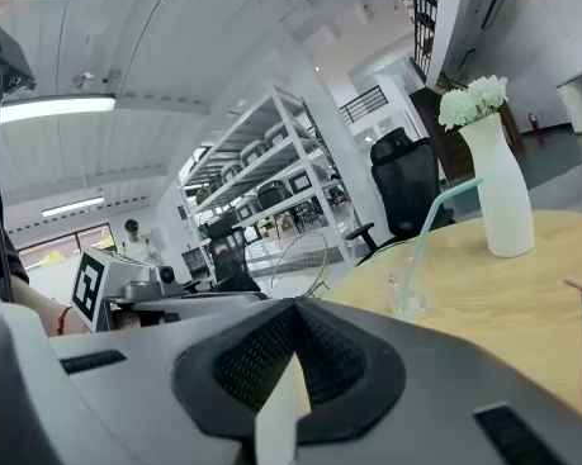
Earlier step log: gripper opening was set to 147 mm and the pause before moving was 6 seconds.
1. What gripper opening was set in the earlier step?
The gripper opening was set to 147 mm.
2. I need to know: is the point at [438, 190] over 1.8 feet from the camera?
yes
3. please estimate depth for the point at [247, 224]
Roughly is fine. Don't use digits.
six feet
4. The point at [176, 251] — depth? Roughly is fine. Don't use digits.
sixteen feet
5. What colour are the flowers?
White
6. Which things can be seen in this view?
A vase of flowers, a small clear container with a straw, a wooden tabletop, office chairs, a racket, shelves and a gripper are in view.
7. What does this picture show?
It shows a tilted view from a gripper beside a round wooden tabletop in a bright, high-ceilinged workspace with shelving behind.
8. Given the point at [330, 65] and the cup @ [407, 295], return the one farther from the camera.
the point at [330, 65]
